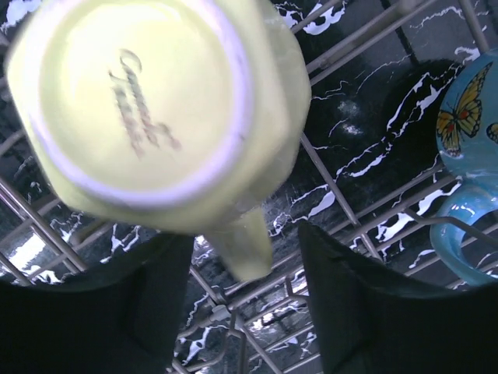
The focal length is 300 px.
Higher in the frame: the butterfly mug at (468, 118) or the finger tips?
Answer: In the frame, the butterfly mug at (468, 118) appears higher than the finger tips.
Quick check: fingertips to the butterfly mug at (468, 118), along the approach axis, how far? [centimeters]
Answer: Around 3.9 cm to go.
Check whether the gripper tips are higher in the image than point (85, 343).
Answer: Yes.
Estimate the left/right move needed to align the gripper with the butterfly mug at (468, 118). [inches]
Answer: 4.2 in right to line up with the butterfly mug at (468, 118).
